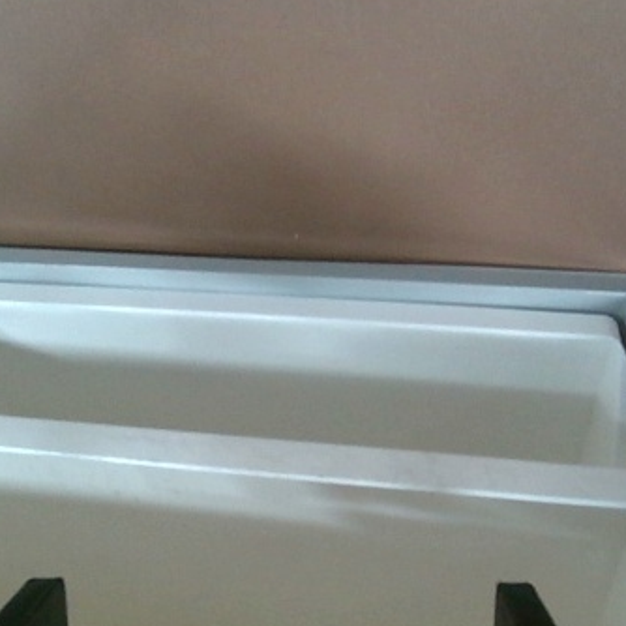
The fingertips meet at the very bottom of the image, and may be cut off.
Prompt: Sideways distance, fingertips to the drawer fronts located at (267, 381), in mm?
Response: Best guess: 12 mm to the left.

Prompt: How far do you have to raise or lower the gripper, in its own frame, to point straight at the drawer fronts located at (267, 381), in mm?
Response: Move 40 mm up.

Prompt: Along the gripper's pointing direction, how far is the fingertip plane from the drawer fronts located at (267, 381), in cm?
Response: 11.0 cm from the fingertips.

